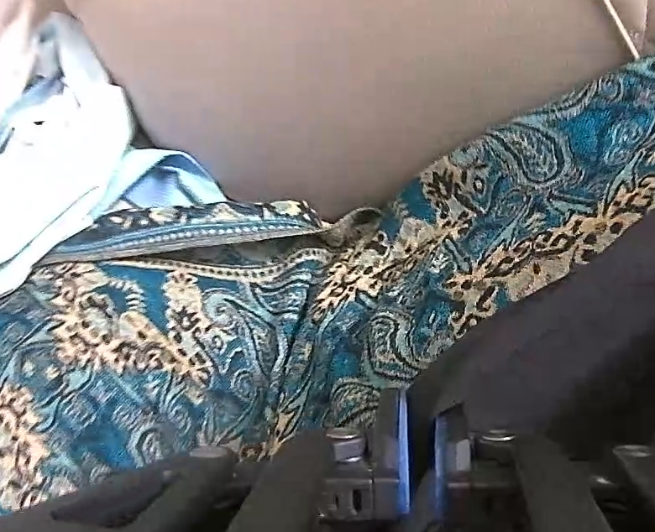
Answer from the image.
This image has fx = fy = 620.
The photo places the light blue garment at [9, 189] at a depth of 44.1 centimetres.
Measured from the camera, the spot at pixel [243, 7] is 37.0 centimetres away.
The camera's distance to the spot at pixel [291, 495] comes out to 7.8 centimetres.
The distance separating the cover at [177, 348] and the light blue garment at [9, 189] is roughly 20.7 centimetres.
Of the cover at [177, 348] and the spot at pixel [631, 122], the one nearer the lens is the spot at pixel [631, 122].
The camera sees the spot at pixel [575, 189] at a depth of 27.2 centimetres.
